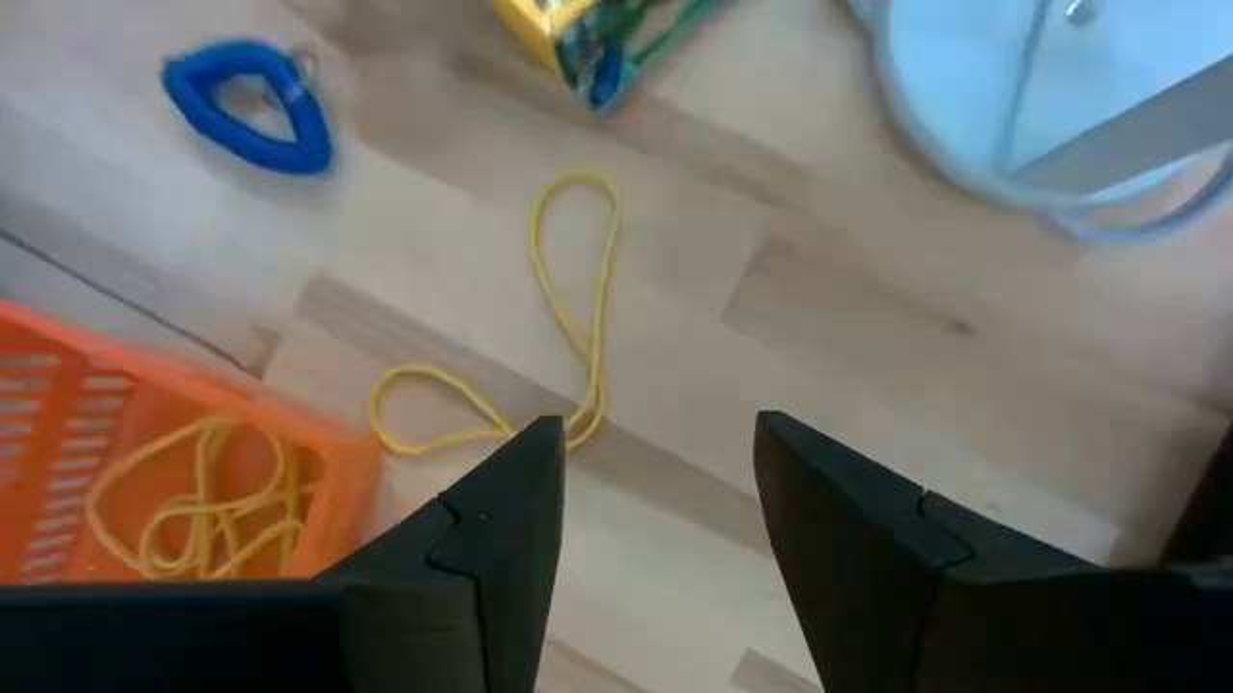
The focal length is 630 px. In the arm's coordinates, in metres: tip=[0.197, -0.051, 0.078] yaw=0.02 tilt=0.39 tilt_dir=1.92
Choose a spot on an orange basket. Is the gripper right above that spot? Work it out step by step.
Orange basket: at (116, 453)
Spot straight below the gripper: (682, 404)
Gap right in the image ≈ -0.191 m
Gap up in the image ≈ -0.018 m
Image right, in the arm's axes = (cos(yaw), sin(yaw)) = (cos(0.02), sin(0.02)) = (1.000, 0.020)
Image up, in the arm's axes = (-sin(yaw), cos(yaw)) = (-0.020, 1.000)
Move = gap right × image right + gap up × image up = -0.191 × (1.000, 0.020) + (-0.018) × (-0.020, 1.000) = (-0.191, -0.022) m
Goal = tip + move = (0.197, -0.051) + (-0.191, -0.022) = (0.006, -0.073) m
Distance to move = √((-0.191)² + (-0.022)²) = 0.192 m
Lined up (within 0.02 m)? 0.192 ≥ 0.02, so no
